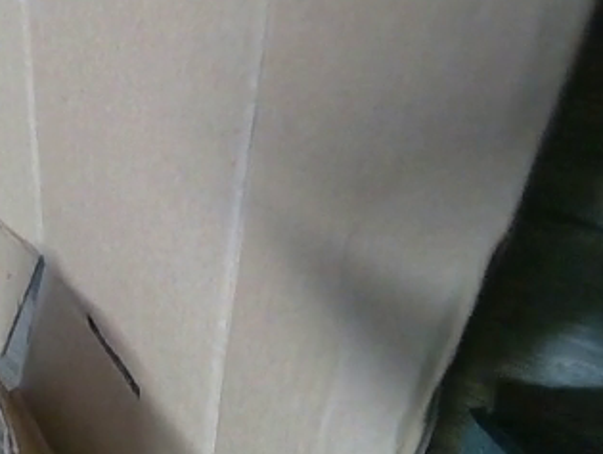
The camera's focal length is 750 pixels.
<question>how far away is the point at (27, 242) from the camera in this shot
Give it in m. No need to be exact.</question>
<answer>Along the camera's viewing axis, the point at (27, 242) is 0.19 m out.</answer>
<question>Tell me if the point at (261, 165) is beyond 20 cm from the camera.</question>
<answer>No.</answer>
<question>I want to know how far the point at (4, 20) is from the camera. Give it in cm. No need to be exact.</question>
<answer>In camera coordinates, the point at (4, 20) has a depth of 15 cm.</answer>
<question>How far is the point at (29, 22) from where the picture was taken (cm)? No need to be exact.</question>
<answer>The point at (29, 22) has a depth from the camera of 15 cm.</answer>
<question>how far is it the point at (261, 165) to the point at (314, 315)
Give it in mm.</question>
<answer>The point at (261, 165) and the point at (314, 315) sit about 24 mm from each other.</answer>
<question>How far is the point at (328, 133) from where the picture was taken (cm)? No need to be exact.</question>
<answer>Looking through the camera, the point at (328, 133) is about 10 cm away.</answer>
